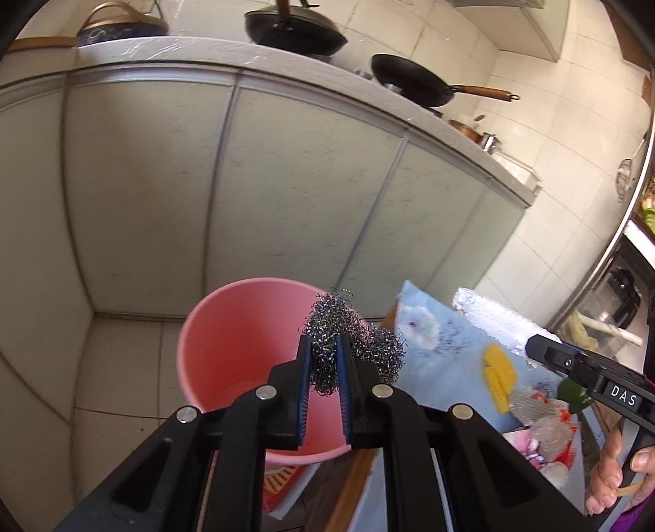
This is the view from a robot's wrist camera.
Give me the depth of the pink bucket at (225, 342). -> 12 inches
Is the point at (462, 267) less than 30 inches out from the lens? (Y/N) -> N
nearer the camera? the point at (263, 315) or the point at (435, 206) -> the point at (263, 315)
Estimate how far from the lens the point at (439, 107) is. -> 42 inches
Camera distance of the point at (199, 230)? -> 21 inches
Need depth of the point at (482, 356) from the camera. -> 14 inches
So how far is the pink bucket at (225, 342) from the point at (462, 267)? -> 38 inches
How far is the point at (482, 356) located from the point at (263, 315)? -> 14 inches
